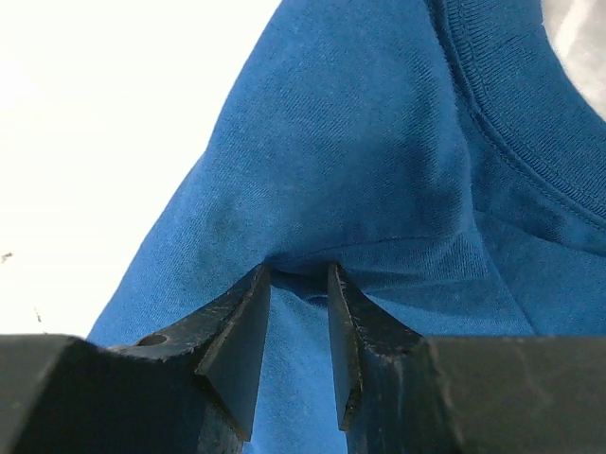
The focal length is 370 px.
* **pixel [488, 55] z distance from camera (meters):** 0.107
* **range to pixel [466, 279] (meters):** 0.138
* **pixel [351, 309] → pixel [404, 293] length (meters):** 0.058
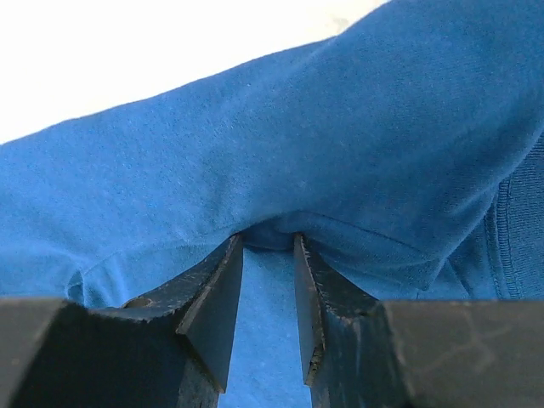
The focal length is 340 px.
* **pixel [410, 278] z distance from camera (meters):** 0.142
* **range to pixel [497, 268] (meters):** 0.134
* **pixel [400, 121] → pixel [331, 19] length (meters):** 0.042
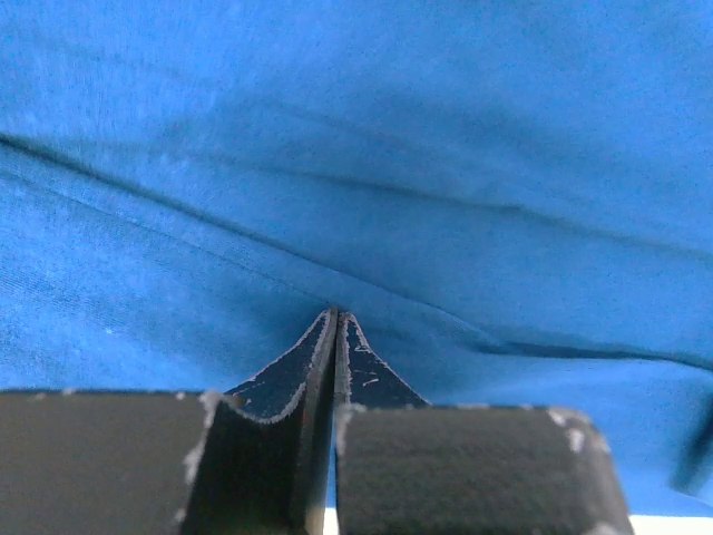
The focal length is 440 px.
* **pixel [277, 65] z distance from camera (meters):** 0.121
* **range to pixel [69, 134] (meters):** 0.115
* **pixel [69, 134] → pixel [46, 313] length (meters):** 0.056
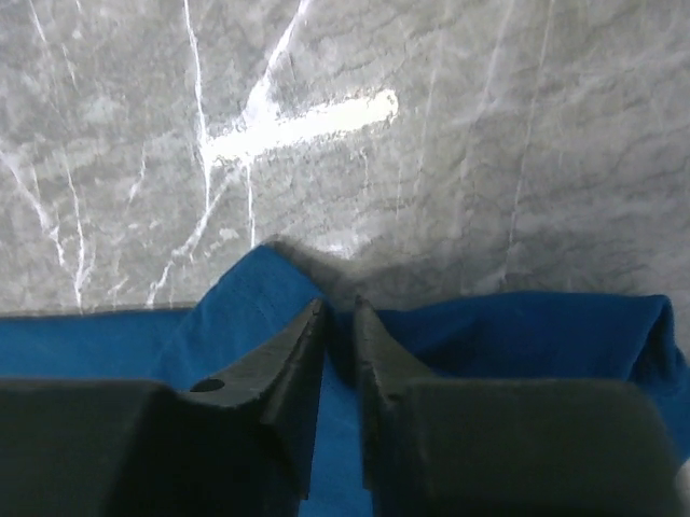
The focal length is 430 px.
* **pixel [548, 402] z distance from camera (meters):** 0.033
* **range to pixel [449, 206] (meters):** 0.144
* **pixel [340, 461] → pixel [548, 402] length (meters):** 0.164
